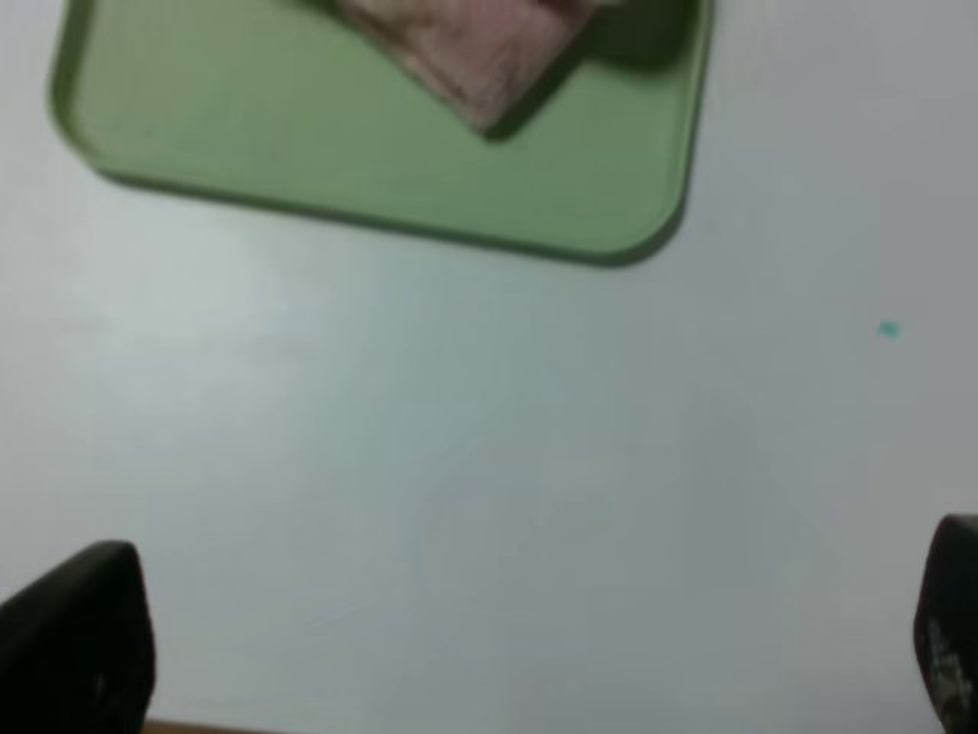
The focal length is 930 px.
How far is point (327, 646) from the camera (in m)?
0.37
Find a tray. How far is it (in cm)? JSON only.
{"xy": [277, 138], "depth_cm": 39.5}
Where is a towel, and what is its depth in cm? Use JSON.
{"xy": [476, 52], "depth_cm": 36.7}
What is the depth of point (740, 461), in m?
0.38
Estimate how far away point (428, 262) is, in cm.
39.1
